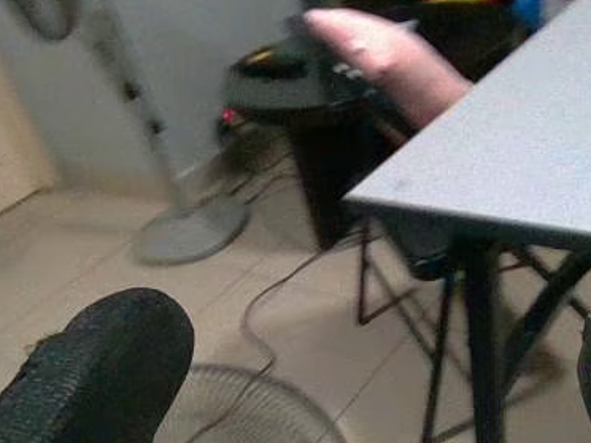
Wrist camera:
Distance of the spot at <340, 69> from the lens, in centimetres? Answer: Close to 93.0 cm.
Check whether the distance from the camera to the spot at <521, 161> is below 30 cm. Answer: no
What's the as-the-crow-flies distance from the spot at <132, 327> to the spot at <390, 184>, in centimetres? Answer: Just about 42.2 cm.
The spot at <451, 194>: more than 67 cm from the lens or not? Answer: no
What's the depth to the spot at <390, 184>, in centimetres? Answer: Approximately 49.3 cm.
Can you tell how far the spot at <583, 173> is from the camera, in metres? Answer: Close to 0.446 m.
